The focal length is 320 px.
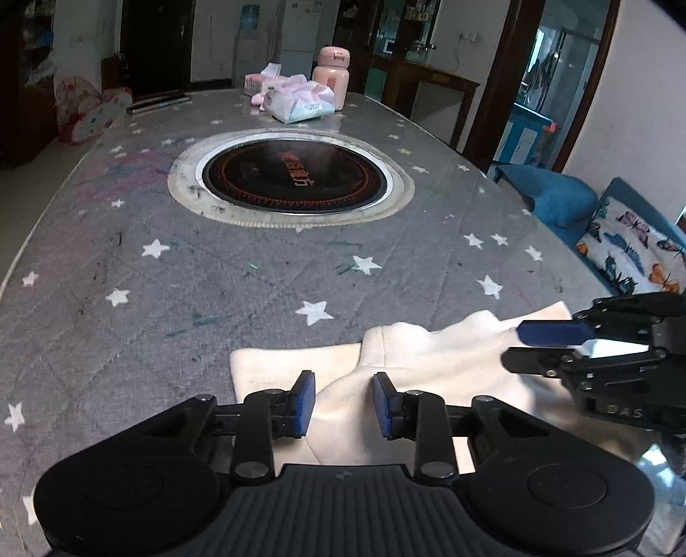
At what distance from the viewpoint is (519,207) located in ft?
1.407

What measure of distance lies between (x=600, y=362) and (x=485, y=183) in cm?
41.5

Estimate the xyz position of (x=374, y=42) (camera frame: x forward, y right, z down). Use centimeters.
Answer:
(322.3, 40.5, -348.2)

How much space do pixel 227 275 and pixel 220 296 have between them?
22mm

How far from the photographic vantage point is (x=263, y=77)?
599 mm

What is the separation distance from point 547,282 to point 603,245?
116.0cm

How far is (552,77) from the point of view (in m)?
2.382

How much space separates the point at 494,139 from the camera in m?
2.128

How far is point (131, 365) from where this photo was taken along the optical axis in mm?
162

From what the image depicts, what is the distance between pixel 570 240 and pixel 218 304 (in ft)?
4.627

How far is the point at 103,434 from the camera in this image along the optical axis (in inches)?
5.07

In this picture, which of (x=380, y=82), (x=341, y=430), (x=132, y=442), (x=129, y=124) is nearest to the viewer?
(x=132, y=442)

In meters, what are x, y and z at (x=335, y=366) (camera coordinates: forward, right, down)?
(0.179, -0.005, 0.037)

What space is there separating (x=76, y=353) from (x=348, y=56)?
699mm

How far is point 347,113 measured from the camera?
0.612m

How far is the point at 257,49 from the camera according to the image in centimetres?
313.7

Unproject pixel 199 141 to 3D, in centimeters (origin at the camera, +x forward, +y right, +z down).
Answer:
(40.9, -22.3, -24.7)

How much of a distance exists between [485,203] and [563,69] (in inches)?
155.24

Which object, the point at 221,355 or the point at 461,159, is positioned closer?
the point at 221,355

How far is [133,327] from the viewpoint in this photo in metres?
0.180

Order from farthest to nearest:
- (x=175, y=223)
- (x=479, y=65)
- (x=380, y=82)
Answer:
(x=380, y=82)
(x=479, y=65)
(x=175, y=223)

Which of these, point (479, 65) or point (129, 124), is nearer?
point (129, 124)

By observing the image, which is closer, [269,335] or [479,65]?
[269,335]
